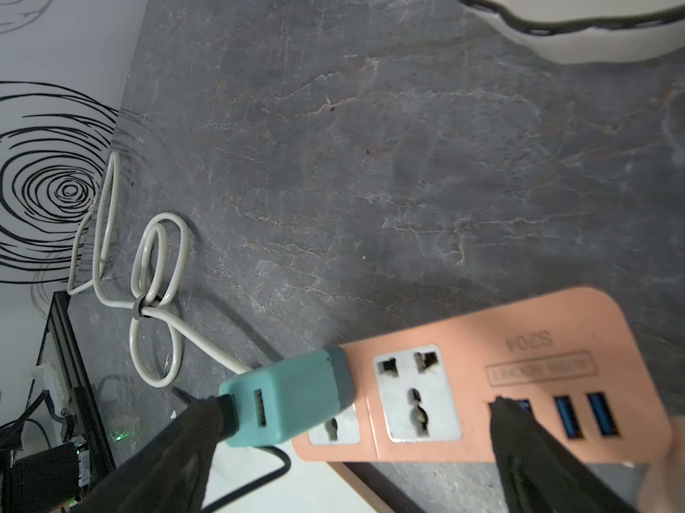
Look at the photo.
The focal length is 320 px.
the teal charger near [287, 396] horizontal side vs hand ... left
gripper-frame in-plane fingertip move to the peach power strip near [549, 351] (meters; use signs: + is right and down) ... (0.065, -0.006)
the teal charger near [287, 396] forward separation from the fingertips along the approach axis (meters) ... 0.020
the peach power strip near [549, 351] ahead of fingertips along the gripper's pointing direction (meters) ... 0.018
